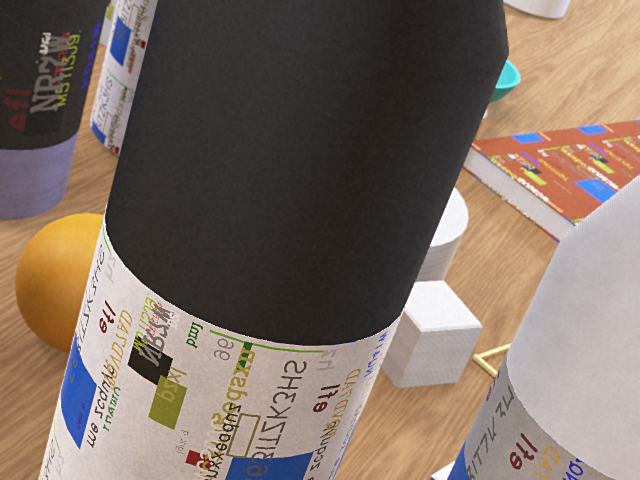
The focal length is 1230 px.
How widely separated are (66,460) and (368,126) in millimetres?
145

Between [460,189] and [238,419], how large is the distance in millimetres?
475

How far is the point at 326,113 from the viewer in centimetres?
27.7

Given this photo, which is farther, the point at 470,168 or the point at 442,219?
the point at 470,168

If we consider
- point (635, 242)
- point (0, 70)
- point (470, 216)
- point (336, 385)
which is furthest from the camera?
point (470, 216)

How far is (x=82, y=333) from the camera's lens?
1.128 feet

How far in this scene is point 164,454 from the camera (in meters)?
0.331

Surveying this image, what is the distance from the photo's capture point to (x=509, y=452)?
33.3cm

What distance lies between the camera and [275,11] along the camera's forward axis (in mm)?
271

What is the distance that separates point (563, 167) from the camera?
0.811 metres

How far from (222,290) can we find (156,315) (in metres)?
0.022

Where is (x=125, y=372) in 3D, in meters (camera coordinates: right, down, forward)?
(-0.052, 0.035, 0.327)

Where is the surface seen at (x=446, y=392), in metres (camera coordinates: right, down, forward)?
(0.060, 0.073, 0.588)

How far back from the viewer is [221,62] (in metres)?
0.279

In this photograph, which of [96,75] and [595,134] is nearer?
[96,75]

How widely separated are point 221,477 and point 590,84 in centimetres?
75.2

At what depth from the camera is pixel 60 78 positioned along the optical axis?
56.8 centimetres
